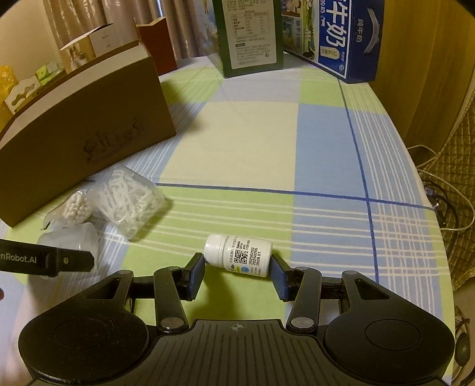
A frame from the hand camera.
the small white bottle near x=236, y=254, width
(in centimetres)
My estimate is 2.3 cm.
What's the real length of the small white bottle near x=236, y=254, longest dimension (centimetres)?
Estimated 4.2 cm.
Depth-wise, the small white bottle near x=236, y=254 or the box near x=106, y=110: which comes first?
The small white bottle sits closer.
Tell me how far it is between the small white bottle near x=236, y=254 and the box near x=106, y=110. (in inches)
~8.8 in
